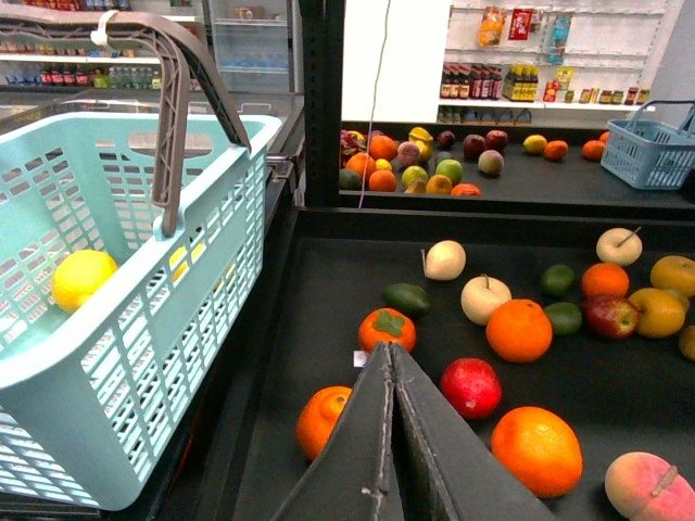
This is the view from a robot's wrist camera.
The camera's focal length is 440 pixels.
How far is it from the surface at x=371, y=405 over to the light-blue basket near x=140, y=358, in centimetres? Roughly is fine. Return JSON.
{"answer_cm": 25}
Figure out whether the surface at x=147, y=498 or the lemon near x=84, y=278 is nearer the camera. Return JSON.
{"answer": "surface at x=147, y=498"}
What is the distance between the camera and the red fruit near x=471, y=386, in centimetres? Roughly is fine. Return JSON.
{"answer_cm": 55}
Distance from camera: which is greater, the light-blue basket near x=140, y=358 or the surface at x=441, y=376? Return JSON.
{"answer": "surface at x=441, y=376"}
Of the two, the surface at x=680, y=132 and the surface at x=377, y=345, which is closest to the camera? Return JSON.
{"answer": "surface at x=377, y=345"}
